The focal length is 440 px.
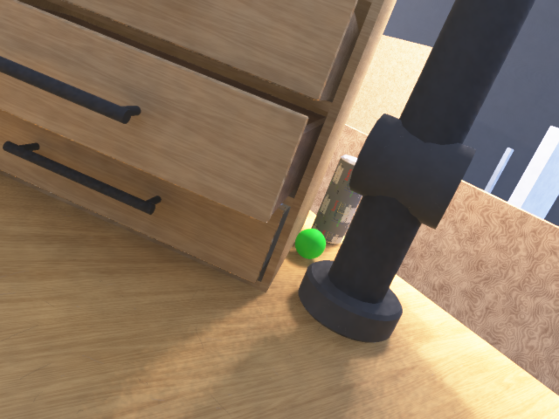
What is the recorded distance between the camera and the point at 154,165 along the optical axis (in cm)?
35.5

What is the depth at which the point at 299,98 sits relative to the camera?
42.0 centimetres

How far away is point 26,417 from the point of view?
0.251m

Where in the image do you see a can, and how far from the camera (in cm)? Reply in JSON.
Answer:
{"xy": [337, 203], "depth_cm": 66.3}

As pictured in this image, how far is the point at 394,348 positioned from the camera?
1.531 ft

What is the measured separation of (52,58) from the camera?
350 millimetres

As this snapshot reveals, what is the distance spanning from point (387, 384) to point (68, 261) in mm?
312

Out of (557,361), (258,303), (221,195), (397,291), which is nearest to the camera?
(221,195)

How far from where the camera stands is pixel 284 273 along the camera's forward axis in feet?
1.762

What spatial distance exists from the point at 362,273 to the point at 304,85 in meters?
0.208

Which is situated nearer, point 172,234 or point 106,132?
point 106,132

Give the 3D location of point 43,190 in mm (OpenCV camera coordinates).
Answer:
(-271, -22, 506)

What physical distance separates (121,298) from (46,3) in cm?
44.3

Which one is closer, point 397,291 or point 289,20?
point 289,20

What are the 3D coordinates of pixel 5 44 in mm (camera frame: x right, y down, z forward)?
(-221, -133, 356)

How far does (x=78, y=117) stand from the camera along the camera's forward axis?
358 mm

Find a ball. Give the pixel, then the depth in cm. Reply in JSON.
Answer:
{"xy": [310, 243], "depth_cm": 58.0}

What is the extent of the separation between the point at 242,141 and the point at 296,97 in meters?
0.112

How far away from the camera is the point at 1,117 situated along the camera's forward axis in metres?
0.480
